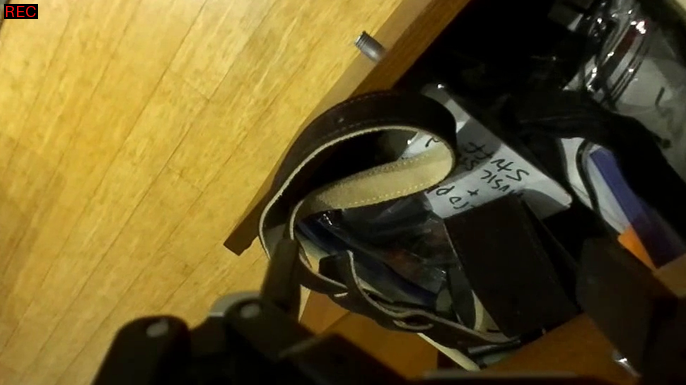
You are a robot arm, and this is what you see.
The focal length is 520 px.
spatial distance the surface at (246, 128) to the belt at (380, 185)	119.8cm
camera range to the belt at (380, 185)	36.4cm
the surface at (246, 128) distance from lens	150.8cm
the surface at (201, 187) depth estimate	165.0cm
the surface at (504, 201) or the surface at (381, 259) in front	The surface at (504, 201)
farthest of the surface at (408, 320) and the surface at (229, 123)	The surface at (229, 123)
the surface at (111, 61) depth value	147.9cm
